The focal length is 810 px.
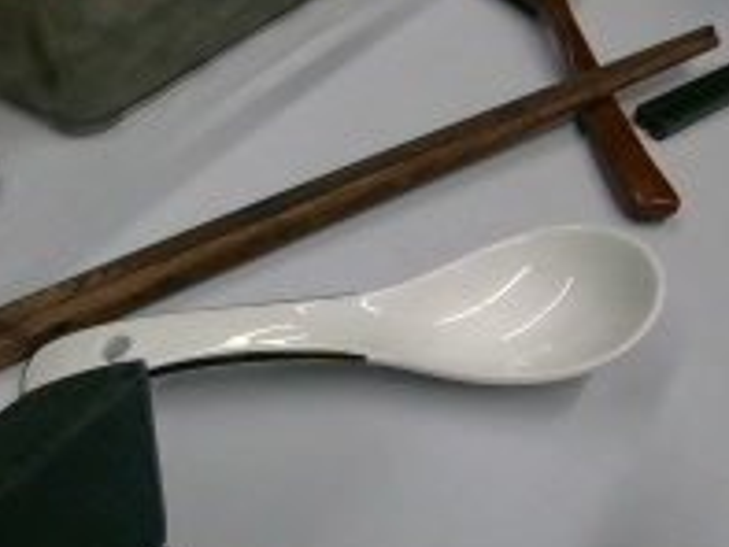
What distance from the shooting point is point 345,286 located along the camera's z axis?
7.85 inches

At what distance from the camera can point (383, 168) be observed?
8.48 inches

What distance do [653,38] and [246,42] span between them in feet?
0.481

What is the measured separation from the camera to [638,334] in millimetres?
164

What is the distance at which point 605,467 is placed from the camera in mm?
166

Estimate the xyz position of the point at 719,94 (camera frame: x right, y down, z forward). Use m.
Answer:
(0.119, -0.061, 0.260)

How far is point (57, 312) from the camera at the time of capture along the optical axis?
0.593 ft

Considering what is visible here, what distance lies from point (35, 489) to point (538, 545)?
0.112 metres

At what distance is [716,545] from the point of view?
0.153 metres

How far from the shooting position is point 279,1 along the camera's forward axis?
276 mm

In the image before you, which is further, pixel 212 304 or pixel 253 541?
pixel 212 304

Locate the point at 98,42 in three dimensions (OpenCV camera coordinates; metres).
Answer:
(-0.067, -0.059, 0.222)

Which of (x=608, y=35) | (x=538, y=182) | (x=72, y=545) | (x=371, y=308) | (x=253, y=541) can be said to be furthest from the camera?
(x=608, y=35)

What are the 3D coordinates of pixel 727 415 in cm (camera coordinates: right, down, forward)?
(8.4, 3.3, 17.6)

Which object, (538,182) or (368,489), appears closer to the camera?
(368,489)

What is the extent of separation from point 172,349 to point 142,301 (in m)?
0.026

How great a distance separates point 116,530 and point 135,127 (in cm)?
17.7

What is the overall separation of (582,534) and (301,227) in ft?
0.332

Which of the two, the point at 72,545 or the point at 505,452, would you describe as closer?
the point at 72,545

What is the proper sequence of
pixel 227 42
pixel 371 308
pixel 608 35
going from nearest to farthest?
pixel 371 308
pixel 227 42
pixel 608 35

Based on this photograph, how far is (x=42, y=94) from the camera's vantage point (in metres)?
0.228

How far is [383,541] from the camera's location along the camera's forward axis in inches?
6.04

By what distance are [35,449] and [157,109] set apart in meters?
0.189
